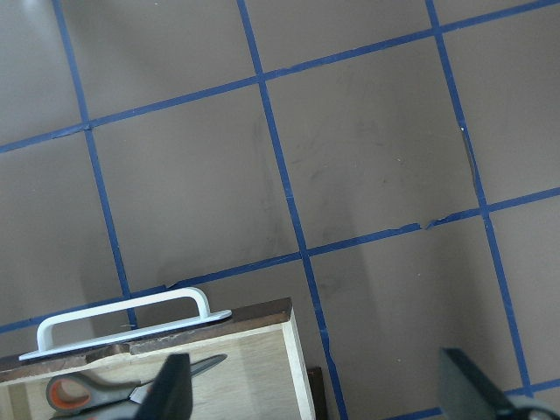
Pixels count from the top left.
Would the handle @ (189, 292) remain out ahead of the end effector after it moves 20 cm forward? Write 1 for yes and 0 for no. 1
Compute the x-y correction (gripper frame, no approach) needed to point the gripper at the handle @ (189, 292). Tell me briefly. Move 11.2 cm to the left and 5.5 cm down.
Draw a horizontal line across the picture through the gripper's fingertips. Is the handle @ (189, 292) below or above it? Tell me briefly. In the picture, the handle @ (189, 292) is above the gripper's fingertips.
